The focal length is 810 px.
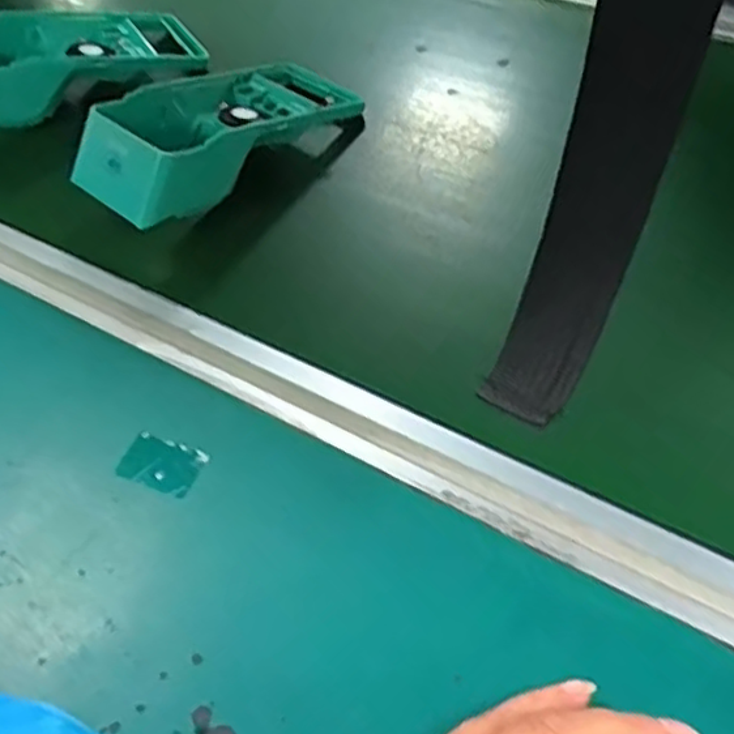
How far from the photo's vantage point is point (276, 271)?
1.711ft

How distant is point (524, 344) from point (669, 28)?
0.316ft

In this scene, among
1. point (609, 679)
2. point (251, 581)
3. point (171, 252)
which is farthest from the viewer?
point (171, 252)

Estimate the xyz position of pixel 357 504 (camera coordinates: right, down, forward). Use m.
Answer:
(-0.004, 0.061, 0.361)

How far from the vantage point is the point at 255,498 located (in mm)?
366

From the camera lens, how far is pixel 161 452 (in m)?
0.386

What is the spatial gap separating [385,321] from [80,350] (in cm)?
25.9

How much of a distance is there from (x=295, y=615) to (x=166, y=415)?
0.126 meters

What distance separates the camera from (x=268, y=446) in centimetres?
38.4

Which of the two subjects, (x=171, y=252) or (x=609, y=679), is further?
(x=171, y=252)

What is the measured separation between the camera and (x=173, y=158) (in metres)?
0.465

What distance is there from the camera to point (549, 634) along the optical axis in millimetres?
321

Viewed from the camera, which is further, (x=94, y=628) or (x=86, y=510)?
(x=86, y=510)

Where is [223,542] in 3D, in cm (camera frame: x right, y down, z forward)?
(-6.2, 7.7, 35.6)

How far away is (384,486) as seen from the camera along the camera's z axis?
37.0 cm

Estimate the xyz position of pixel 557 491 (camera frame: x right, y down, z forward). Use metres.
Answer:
(0.085, 0.056, 0.363)

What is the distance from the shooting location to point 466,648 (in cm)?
31.8

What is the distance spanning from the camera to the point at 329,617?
0.330m

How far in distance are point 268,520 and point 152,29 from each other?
0.460 metres

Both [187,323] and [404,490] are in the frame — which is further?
[187,323]

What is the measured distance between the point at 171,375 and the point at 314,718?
192 mm

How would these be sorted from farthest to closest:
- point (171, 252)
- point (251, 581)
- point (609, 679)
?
point (171, 252) > point (251, 581) > point (609, 679)

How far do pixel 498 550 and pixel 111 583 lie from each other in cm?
16.6
